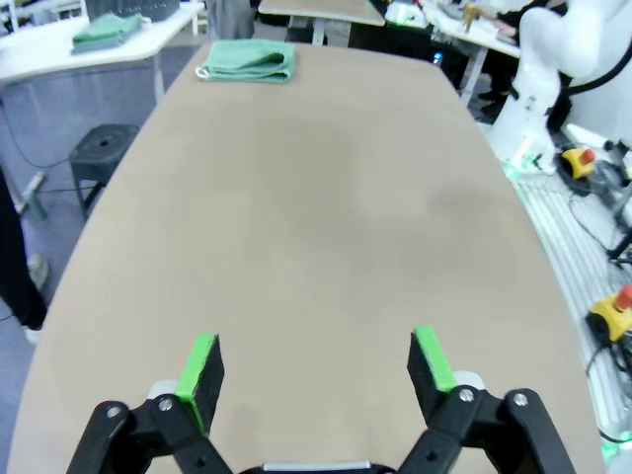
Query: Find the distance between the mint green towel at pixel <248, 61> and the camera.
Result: roughly 62.9 cm
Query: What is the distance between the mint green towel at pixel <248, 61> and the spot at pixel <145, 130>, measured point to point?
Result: roughly 25.5 cm
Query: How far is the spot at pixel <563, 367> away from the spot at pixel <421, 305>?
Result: roughly 19.0 cm
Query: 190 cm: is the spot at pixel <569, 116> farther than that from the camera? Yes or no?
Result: yes
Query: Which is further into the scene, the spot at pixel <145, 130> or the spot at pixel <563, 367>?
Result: the spot at pixel <145, 130>
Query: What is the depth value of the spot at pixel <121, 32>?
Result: roughly 75.3 cm
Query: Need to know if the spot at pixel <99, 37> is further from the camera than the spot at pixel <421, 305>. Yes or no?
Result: yes
